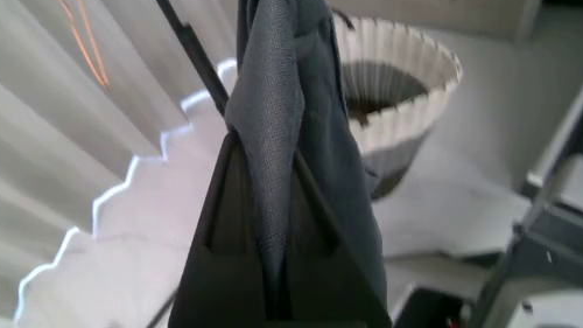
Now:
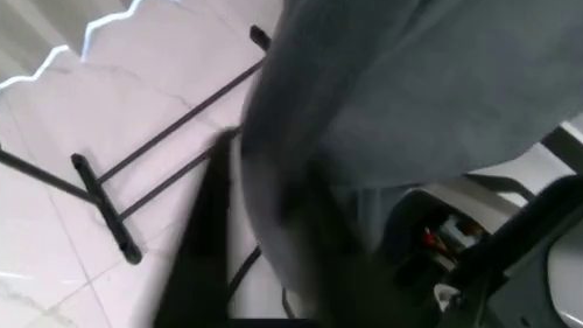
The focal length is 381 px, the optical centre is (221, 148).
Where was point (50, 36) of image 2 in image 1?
[62, 223]
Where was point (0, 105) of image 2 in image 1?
[28, 299]
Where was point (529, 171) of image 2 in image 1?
hidden
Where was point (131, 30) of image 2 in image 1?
[132, 197]
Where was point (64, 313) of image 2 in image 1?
out of view
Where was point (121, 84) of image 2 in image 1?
[132, 249]
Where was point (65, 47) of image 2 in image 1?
[77, 229]
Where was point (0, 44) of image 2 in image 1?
[20, 245]
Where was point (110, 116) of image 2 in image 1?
[128, 282]
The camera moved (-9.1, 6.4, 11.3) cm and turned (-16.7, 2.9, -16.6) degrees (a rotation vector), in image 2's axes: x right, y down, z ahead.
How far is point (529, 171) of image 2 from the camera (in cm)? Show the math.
Same point in image 1: hidden, so can't triangulate
Depth ≈ 97.0 cm
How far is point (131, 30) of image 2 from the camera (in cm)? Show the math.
Same point in image 1: (132, 197)
Lens distortion: small
With the camera's turn undone = (132, 197) rotated by (16.7, -2.9, 16.6) degrees = (116, 55)
Shift in y = 55 − 30 = 25 px
Pixels from centre = 55 − 148 = -93 px
Depth = (focal length × move down − pixels from centre × move ahead) ÷ shift = (381 × 6.4 − (-93) × 11.3) ÷ 25 = (2438.4 − (-1050.9)) ÷ 25 = 3489.3 ÷ 25 = 139.6 cm
